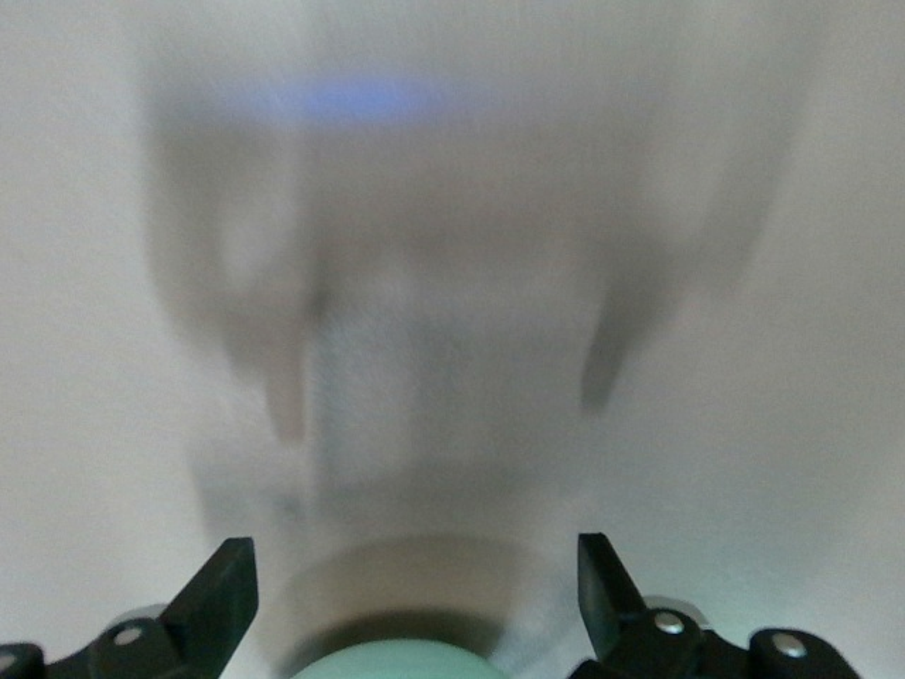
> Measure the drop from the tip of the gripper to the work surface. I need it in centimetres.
2.3 centimeters
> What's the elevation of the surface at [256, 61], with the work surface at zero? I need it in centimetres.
0.0 centimeters
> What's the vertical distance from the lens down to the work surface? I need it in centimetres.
13.5 centimeters
